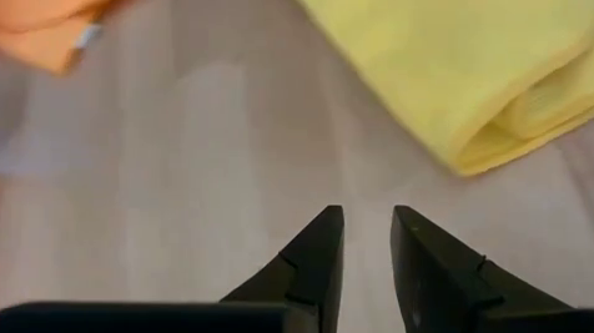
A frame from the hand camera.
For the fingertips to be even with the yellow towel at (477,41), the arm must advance 8.6 cm.
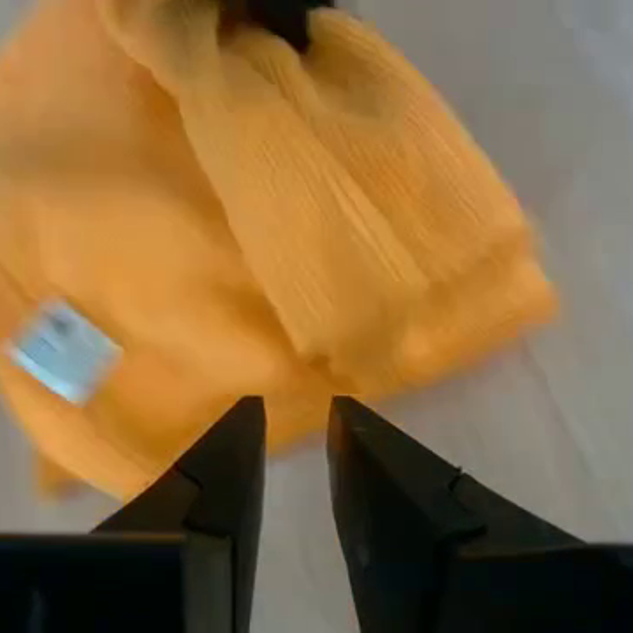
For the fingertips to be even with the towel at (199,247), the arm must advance 5.7 cm.
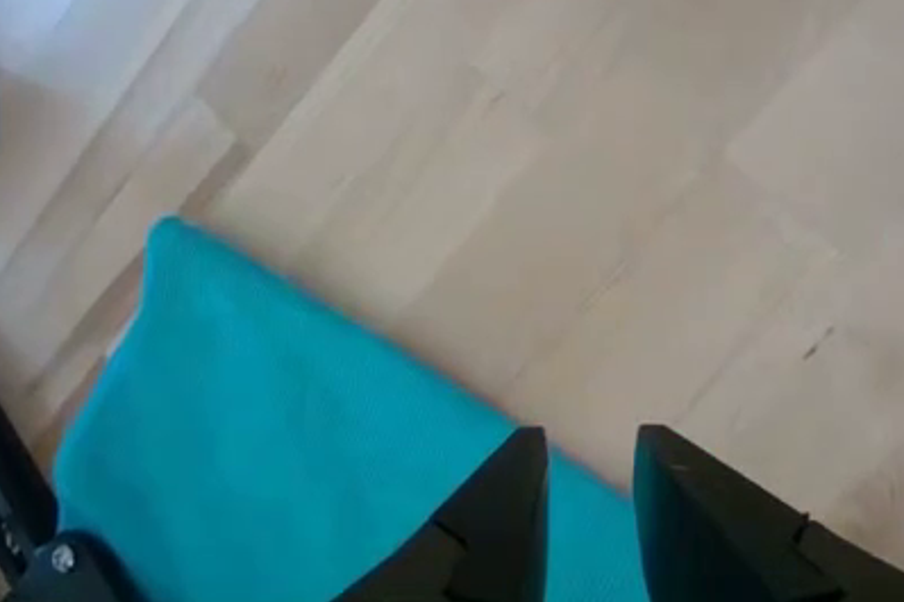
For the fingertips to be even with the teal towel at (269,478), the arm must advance 13.3 cm.
